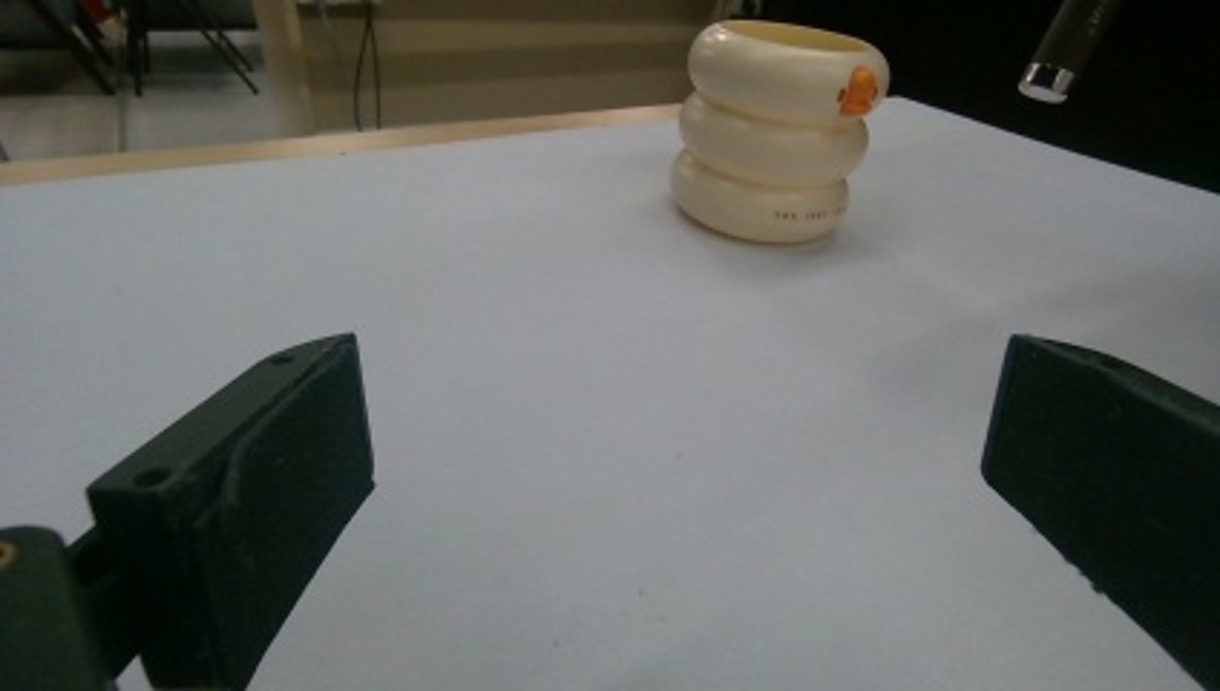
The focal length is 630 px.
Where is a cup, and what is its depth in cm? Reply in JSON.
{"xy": [778, 131], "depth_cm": 30.4}
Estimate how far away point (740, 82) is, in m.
0.30
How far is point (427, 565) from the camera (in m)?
0.16
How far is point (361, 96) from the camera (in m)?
1.41
